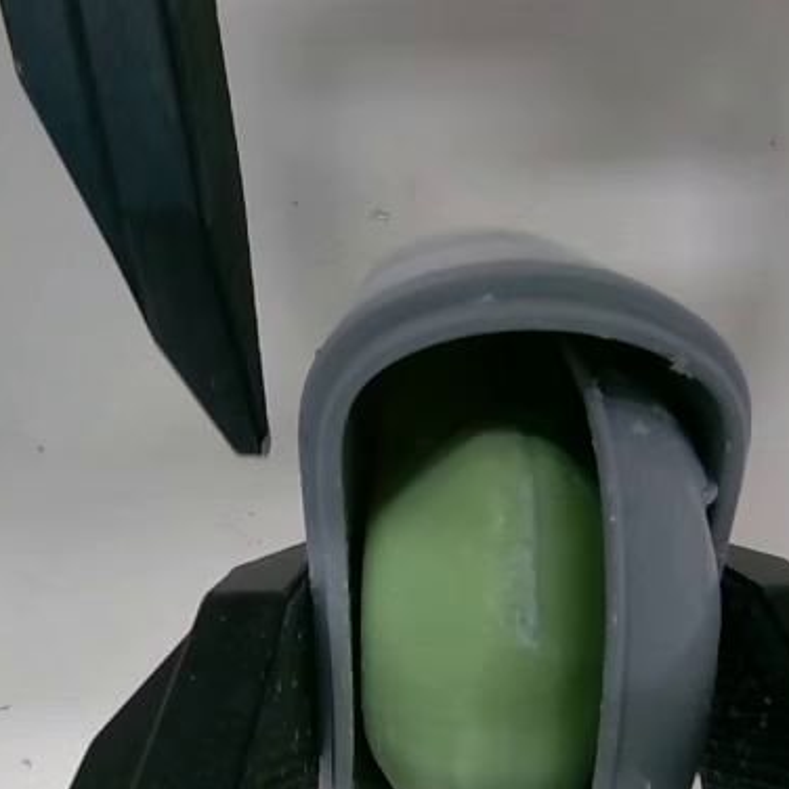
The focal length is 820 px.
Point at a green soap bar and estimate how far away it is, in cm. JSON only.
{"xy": [483, 603], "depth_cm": 6.6}
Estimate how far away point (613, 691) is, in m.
0.065
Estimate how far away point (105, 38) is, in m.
0.065
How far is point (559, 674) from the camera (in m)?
0.066
